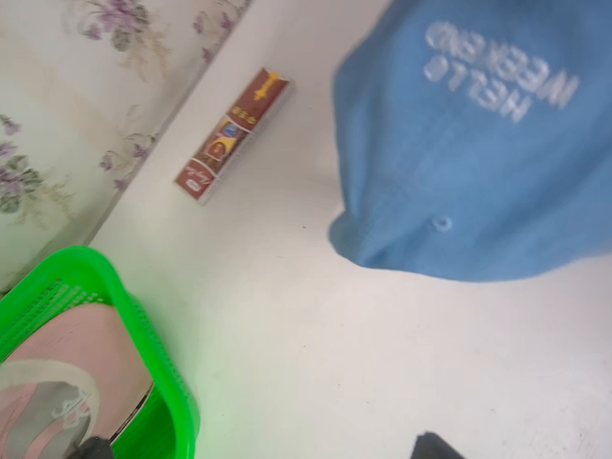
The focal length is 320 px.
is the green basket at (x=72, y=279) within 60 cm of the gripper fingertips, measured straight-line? Yes
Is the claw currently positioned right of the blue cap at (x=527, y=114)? No
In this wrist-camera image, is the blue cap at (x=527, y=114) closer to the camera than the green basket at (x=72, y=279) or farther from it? Closer
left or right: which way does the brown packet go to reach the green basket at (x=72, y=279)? Left
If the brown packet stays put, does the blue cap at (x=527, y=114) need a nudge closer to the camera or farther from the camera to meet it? Farther
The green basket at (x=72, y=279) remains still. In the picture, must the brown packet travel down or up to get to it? Down
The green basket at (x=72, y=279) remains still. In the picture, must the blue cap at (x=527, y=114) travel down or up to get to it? Down
